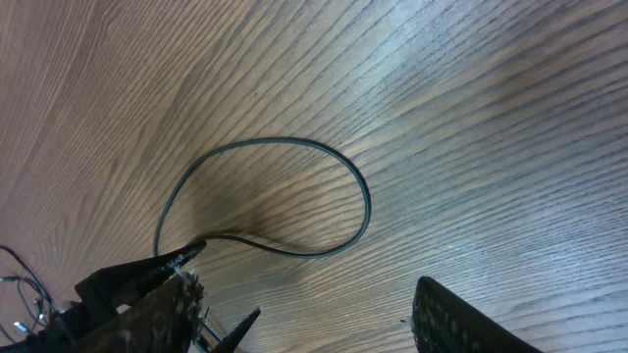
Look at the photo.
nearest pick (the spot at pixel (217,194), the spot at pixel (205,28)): the spot at pixel (205,28)
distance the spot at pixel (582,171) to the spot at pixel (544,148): 2.4 centimetres
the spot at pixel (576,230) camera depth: 19.5 centimetres
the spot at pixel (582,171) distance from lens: 18.2 centimetres
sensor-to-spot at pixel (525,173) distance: 19.4 centimetres
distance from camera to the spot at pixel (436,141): 20.8 centimetres
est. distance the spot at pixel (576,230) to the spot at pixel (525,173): 4.8 centimetres
